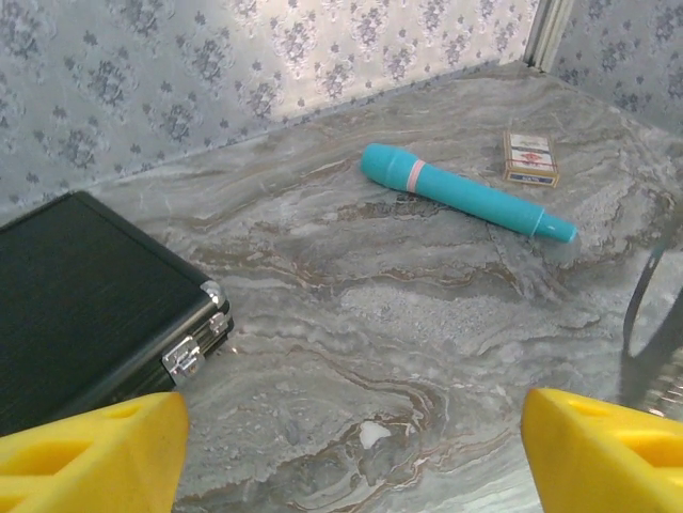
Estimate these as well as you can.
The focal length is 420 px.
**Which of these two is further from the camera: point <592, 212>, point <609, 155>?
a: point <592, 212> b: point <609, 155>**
b

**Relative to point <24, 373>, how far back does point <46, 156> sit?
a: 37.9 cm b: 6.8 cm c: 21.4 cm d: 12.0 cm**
c

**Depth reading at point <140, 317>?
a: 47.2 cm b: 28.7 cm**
b

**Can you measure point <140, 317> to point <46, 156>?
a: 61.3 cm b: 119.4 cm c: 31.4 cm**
c

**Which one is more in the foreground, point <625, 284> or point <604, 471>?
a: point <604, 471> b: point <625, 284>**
a

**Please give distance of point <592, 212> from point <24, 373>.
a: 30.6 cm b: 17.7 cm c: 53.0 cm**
c

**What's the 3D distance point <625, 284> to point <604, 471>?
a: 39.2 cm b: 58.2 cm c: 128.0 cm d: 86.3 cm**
a

